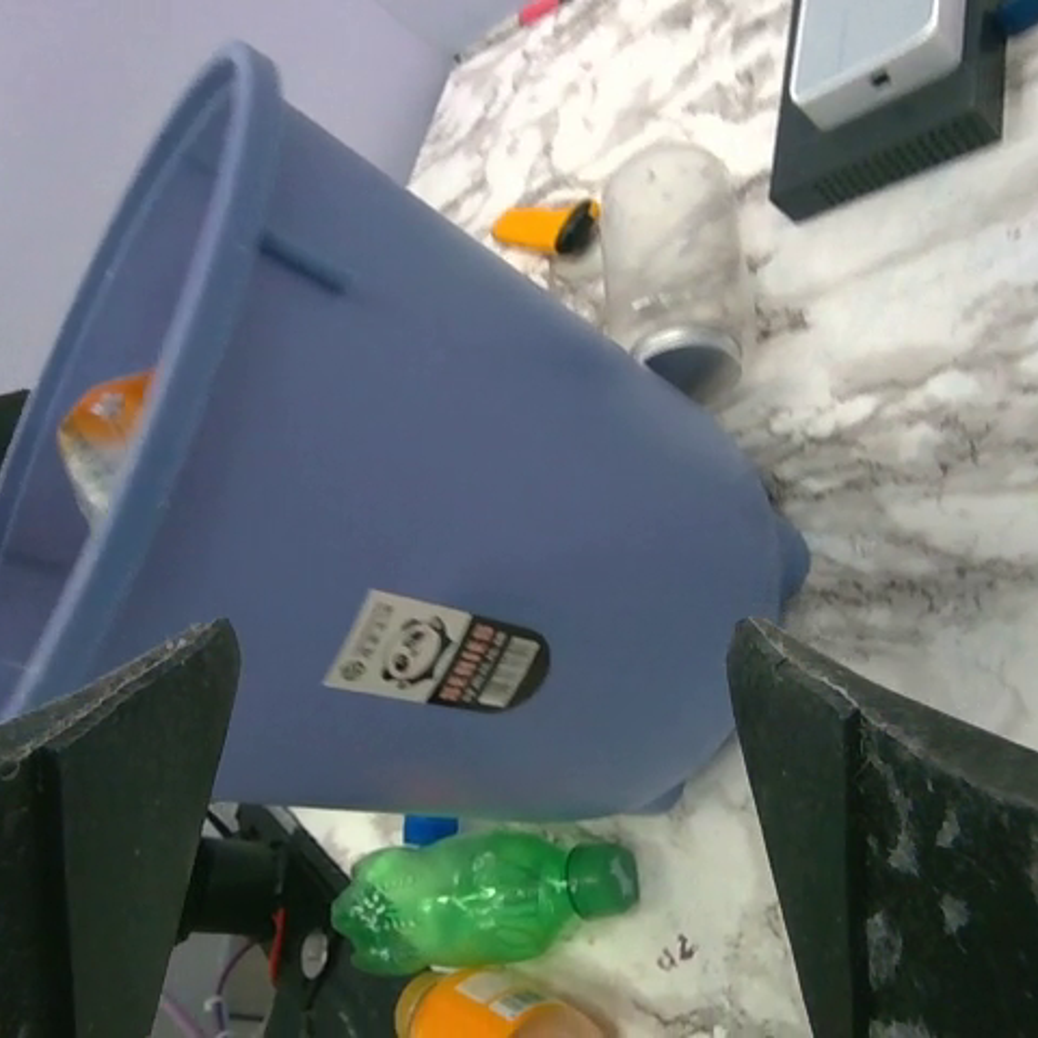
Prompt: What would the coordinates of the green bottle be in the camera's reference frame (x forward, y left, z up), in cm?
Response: (38.1, 1.2, -16.9)

